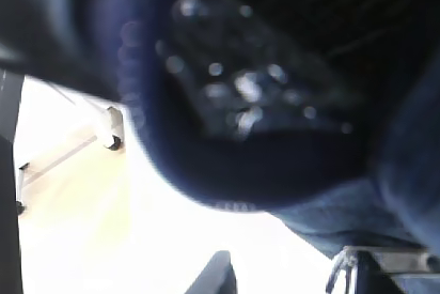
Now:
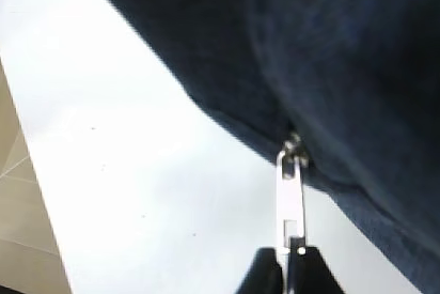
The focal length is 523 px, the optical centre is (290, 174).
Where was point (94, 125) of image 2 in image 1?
[193, 228]
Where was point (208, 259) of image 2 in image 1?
out of view
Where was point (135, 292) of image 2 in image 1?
out of view
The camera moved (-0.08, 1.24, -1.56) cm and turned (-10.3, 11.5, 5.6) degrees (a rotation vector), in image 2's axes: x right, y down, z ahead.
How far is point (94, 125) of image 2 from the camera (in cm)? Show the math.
In image 1: (193, 228)
Lens distortion: small
Corrected for the turn = (193, 228) rotated by (10.3, -11.5, -5.6) degrees = (81, 149)
Disparity in y = 149 − 125 = 24 px
Pixels from centre = 149 − 174 = -25 px
Depth = (focal length × move down − pixels from centre × move ahead) / disparity = (523 × 1.24 − (-25) × (-1.56)) / 24 = (648.52 − 39) / 24 = 609.52 / 24 = 25.4 cm
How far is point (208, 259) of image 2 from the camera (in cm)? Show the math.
In image 1: out of view, so can't triangulate
Depth by eye ≈ 21.0 cm
